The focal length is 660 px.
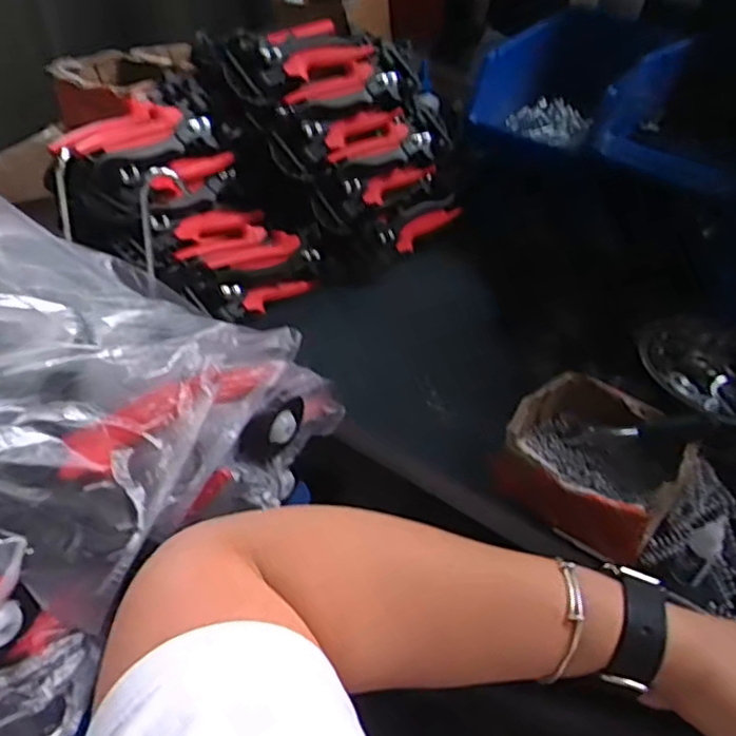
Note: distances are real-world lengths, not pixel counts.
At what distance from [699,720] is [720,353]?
1.906 feet

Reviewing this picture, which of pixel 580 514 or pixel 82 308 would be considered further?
pixel 82 308

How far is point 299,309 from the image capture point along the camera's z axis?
2.839ft

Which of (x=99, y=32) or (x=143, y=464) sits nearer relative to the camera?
(x=143, y=464)

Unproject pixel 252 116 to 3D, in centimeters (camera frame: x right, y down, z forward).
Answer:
(-14.5, -31.6, 83.3)

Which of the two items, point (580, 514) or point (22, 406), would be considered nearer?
point (22, 406)

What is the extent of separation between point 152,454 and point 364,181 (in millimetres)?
547

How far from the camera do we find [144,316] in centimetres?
60.3

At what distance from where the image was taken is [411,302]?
3.077ft

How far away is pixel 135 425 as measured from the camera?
19.59 inches

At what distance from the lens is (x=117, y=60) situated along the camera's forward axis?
0.932m

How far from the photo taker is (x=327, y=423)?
734 mm

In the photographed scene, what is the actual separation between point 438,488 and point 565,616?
1.306 feet

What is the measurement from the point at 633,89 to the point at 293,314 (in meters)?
0.650

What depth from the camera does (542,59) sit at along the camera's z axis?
1.066m

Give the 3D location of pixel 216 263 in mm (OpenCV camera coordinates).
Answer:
(-184, -128, 806)

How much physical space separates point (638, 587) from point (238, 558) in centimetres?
19.9

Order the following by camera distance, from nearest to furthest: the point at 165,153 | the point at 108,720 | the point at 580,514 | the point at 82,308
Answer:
1. the point at 108,720
2. the point at 580,514
3. the point at 82,308
4. the point at 165,153

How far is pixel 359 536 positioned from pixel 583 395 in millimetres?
440

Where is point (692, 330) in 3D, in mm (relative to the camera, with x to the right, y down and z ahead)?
(404, -47, 825)

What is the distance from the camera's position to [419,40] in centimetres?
126.8

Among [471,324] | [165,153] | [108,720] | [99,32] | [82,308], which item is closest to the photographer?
[108,720]

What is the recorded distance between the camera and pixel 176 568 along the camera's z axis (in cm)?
29.3
